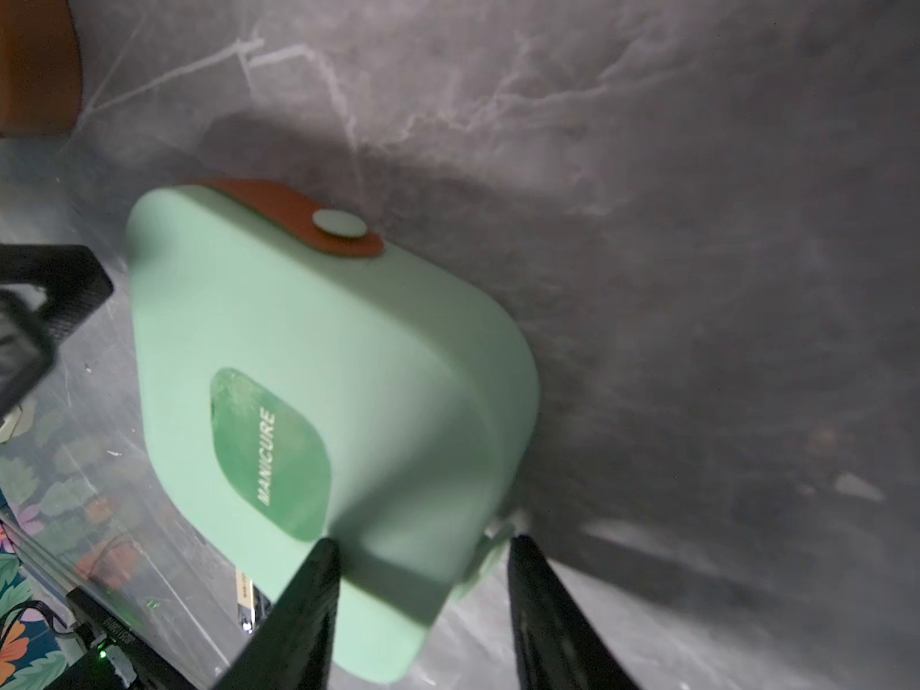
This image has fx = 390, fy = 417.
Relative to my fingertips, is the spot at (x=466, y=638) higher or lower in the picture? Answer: lower
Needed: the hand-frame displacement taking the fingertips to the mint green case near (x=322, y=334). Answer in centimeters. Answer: left by 2, then up by 6, then forward by 0
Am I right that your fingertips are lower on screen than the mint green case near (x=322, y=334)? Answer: yes
